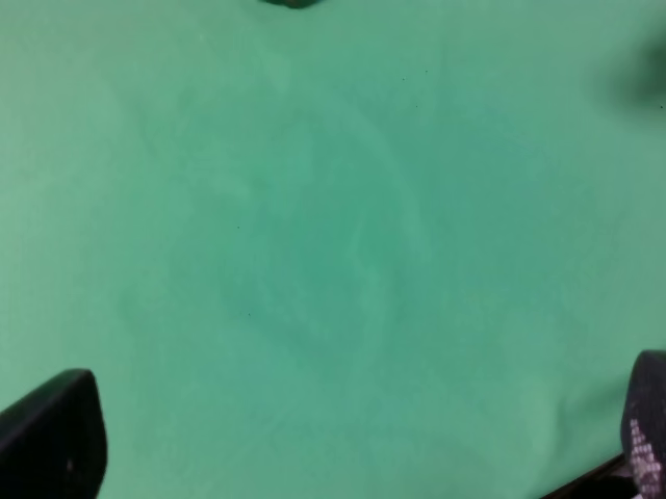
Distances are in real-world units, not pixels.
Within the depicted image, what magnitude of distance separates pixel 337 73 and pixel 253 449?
0.26 m

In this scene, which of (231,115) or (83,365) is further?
(231,115)

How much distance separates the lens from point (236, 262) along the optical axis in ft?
1.23

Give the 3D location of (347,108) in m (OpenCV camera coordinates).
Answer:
(0.010, -0.093, 0.429)

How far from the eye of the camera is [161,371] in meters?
0.34

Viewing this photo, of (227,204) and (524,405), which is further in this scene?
(227,204)

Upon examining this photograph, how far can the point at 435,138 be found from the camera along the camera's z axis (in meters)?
0.42

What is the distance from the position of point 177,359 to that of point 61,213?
0.390 feet

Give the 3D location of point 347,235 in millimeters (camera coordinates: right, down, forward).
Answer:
(9, -7, 386)

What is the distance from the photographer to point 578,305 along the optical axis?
374 millimetres

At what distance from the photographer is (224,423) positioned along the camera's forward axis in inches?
13.13

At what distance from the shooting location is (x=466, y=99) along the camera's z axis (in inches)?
17.22

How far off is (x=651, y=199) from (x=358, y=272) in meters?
0.20

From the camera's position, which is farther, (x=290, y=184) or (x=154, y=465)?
(x=290, y=184)

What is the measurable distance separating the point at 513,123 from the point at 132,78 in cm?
26.0

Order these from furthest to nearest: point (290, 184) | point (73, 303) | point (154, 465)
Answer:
1. point (290, 184)
2. point (73, 303)
3. point (154, 465)

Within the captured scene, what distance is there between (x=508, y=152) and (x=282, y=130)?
5.90 inches

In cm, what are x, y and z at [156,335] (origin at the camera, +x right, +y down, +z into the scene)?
(-9.7, 4.9, 35.3)

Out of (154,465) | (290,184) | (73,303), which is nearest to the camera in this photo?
(154,465)

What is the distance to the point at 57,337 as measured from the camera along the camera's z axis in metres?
0.35

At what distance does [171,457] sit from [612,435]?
233 mm

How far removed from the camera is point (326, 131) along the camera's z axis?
0.42 m

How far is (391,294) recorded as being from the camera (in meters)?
0.37
